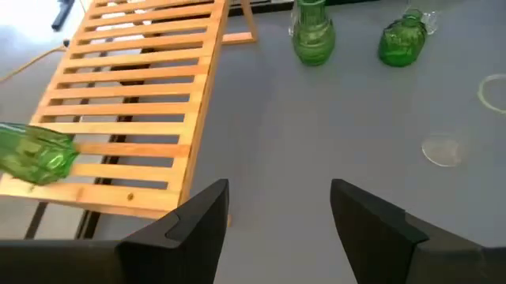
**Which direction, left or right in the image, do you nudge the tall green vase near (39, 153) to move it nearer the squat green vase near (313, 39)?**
Right.

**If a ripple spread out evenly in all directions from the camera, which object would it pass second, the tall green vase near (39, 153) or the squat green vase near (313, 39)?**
The squat green vase.

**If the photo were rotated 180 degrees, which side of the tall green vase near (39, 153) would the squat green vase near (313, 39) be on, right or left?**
Left.

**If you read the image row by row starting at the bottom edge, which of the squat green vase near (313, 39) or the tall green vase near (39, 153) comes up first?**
The tall green vase.

